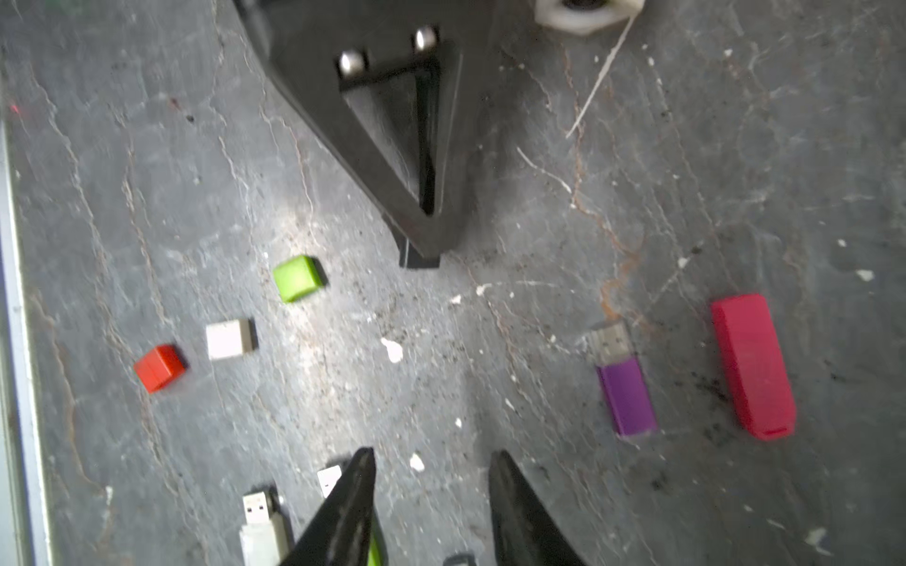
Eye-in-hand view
- Which of these is nearer to the robot's fingertips: the pinkish-red usb drive at [753, 364] or the uncapped purple usb drive at [624, 387]? Answer in JSON.
- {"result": "uncapped purple usb drive"}
